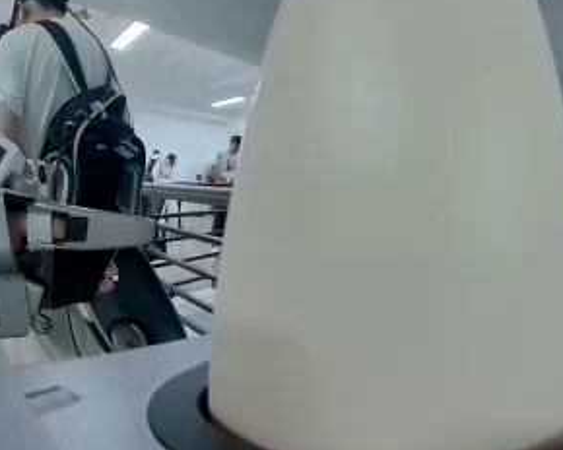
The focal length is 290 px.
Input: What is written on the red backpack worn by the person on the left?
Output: The backpack is black, not red
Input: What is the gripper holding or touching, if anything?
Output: It isn't clear from this view whether the gripper is holding or touching anything.
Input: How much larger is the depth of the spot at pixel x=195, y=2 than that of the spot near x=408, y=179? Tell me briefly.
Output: Close to 2.08 metres.
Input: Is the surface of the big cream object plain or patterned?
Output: Plain and smooth
